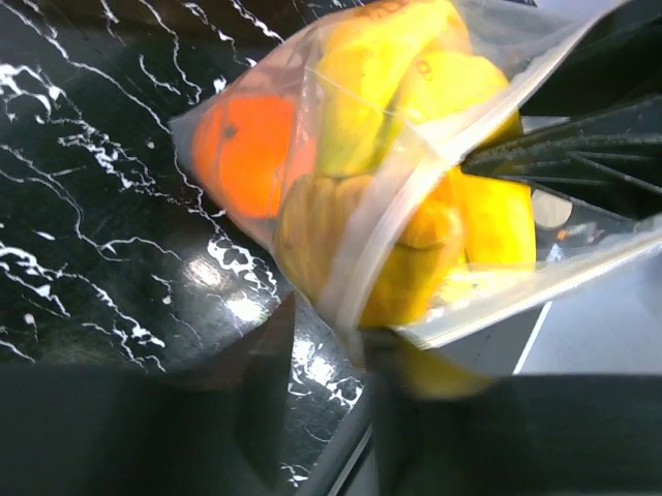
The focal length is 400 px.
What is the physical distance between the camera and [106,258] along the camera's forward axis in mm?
303

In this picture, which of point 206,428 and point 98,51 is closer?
point 206,428

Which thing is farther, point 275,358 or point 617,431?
point 275,358

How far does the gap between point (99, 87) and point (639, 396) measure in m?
0.37

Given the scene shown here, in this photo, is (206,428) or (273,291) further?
(273,291)

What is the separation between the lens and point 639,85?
0.16 metres

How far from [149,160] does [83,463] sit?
1.091 ft

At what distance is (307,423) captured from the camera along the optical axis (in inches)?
14.35

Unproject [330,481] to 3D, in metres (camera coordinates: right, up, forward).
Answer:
(-0.002, -0.212, 0.370)

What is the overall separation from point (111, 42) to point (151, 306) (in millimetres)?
212

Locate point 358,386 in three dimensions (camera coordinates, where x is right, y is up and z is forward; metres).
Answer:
(0.025, -0.132, 0.391)

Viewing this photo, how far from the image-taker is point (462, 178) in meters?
0.17

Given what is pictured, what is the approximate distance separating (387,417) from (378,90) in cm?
9.4

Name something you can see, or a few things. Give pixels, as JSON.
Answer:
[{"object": "orange fruit", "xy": [244, 151]}]

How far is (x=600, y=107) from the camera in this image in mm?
170

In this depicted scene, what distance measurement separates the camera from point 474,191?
0.559ft

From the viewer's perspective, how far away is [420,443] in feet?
0.18

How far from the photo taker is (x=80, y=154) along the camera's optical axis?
301mm
